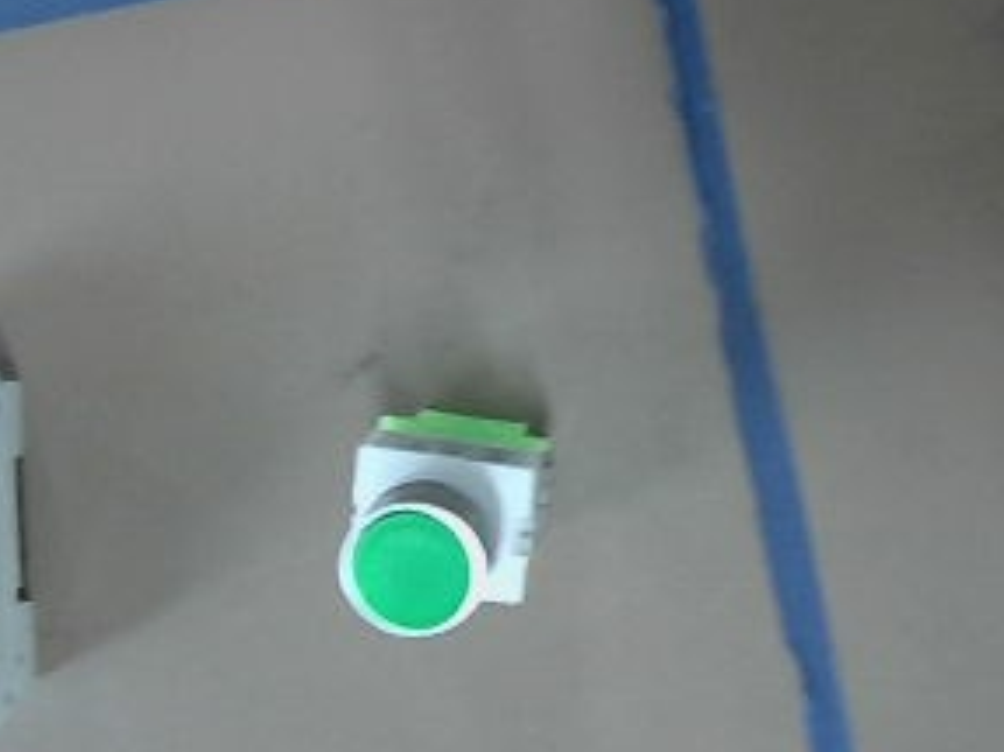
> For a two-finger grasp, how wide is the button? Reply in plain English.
It's about 1.1 inches across.
